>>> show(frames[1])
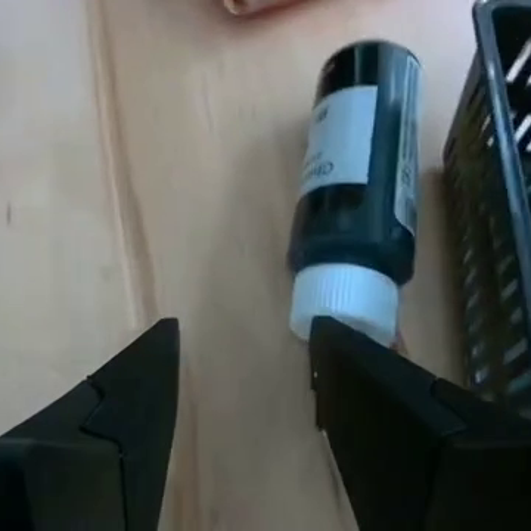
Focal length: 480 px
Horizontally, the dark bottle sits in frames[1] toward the right.
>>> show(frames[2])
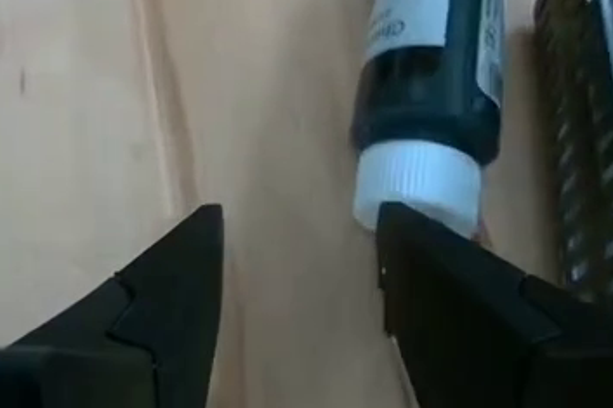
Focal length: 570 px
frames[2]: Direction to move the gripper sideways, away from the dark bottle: left.
